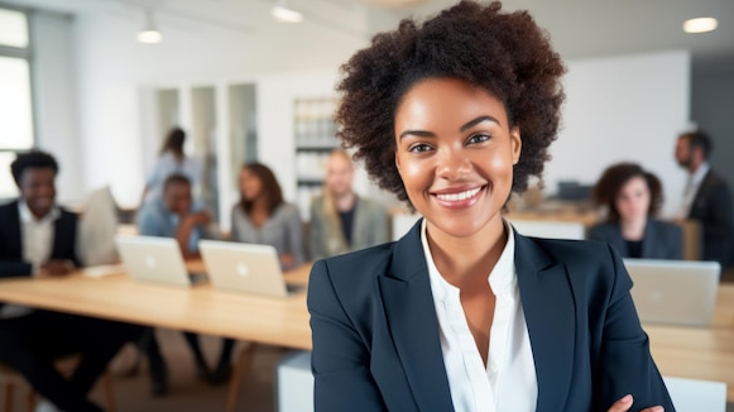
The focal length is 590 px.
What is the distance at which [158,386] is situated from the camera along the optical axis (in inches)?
133

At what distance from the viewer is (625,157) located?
19.6 feet

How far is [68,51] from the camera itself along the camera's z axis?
7.96m

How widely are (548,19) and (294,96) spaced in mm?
2779

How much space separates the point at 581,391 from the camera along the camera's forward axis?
1112 mm

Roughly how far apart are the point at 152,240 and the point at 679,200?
16.9 feet

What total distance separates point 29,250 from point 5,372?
2.45ft

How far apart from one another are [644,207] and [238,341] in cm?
273

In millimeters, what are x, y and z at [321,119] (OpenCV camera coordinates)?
(-492, -937, 6411)

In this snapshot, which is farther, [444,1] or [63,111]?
[63,111]

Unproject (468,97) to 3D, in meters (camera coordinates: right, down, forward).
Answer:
(0.18, -0.19, 1.03)

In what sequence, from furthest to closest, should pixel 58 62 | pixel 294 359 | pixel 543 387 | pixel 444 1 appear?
1. pixel 58 62
2. pixel 444 1
3. pixel 294 359
4. pixel 543 387

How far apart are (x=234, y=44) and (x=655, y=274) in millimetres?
6012

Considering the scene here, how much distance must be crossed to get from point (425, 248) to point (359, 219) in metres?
2.52

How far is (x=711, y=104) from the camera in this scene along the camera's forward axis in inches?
307

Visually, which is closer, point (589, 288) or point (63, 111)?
point (589, 288)

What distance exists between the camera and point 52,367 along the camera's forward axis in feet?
8.76

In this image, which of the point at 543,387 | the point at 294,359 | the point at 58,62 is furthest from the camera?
the point at 58,62

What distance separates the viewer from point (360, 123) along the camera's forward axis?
3.98 feet

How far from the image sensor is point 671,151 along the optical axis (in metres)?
5.78

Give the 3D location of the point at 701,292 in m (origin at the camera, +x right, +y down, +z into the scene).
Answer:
(1.12, 0.29, 1.95)

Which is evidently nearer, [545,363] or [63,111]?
[545,363]

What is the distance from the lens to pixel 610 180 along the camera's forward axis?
112 inches
